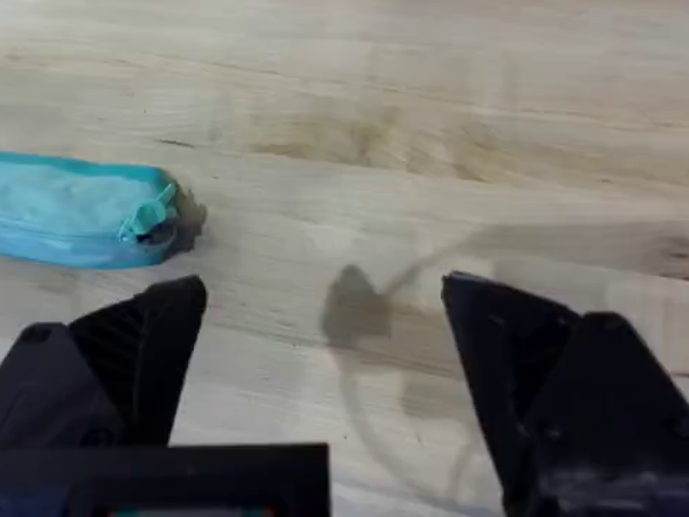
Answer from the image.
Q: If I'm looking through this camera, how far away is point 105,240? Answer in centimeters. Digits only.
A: 33.6
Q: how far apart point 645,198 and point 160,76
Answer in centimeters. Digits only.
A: 36.2
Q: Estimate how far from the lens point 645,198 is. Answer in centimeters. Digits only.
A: 34.6
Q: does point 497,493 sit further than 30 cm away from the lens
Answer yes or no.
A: yes
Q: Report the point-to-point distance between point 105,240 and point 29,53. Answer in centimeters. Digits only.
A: 22.2
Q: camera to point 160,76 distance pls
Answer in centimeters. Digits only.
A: 41.0
